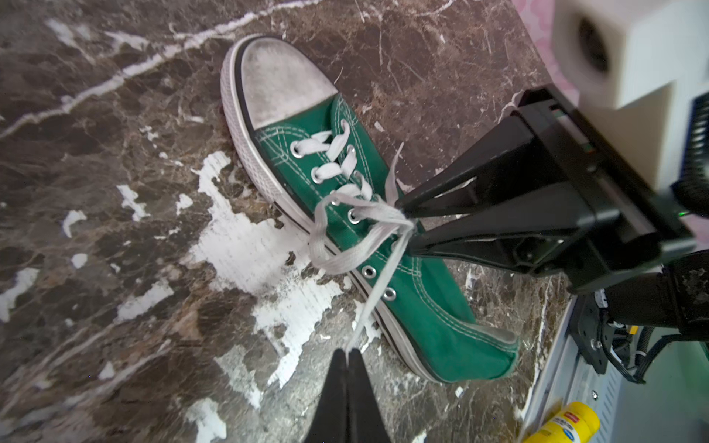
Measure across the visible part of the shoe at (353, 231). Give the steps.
Actual span ≈ 23.7 cm
Edge pixels: (227, 53), (459, 380)
Span in the image = √((459 − 227)² + (380 − 53)²) = 401 px
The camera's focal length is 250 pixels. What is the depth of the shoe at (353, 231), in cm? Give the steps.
Depth = focal length × actual span / span in the image = 250 × 23.7 / 401 = 14.8 cm
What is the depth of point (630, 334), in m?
0.369
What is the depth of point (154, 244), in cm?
13.6
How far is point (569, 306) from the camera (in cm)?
32.3
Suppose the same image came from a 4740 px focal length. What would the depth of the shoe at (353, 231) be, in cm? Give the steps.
Depth = focal length × actual span / span in the image = 4740 × 23.7 / 401 = 280.1 cm
